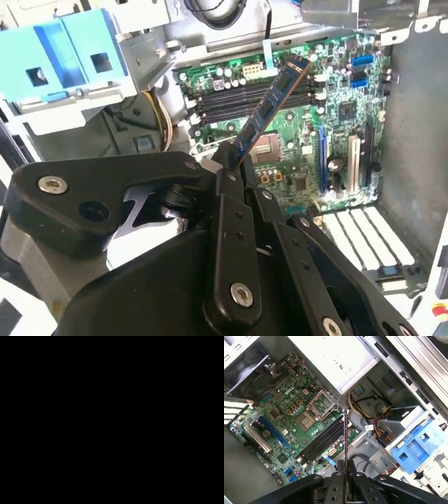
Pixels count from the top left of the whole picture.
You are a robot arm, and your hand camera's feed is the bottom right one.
1. What's the minimum gripper opening that fits around the blue drive cage at (x=414, y=447)?
Options: 3.5in | 0.9in | 0.5in | 1.8in
1.8in
2. What's the depth of the blue drive cage at (x=414, y=447) in this frame?
Options: 13.4in | 5.2in | 8.3in
8.3in
